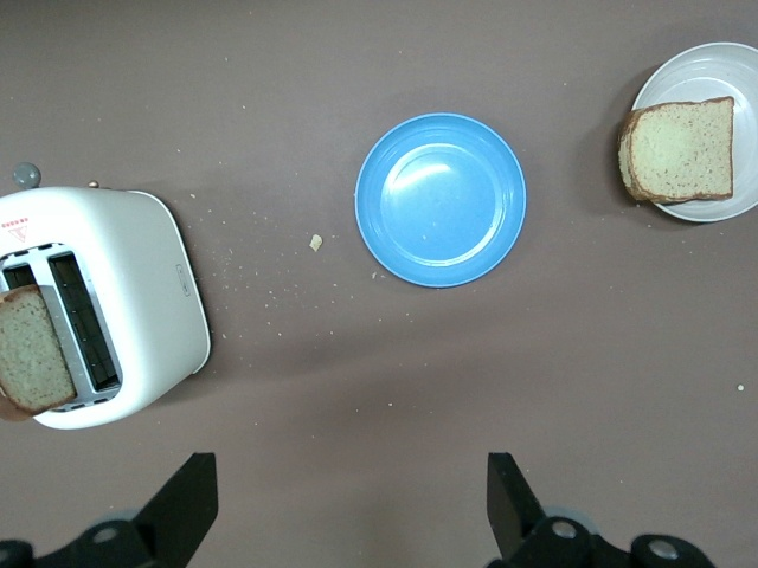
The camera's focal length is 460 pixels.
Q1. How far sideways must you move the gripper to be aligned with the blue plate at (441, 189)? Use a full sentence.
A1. The side-to-side move that centers the gripper on the blue plate is 7.8 cm right.

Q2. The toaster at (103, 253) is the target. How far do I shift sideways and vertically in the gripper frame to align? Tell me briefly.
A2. It's 23.7 cm left and 7.2 cm up.

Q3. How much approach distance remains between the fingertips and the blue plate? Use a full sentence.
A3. Looking down the gripper's axis, the fingertips are behind the blue plate by 39.1 cm.

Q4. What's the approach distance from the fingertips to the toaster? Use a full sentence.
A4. The forward offset of the toaster from the gripper's fingertips along the gripper's pointing direction is 24.5 cm.

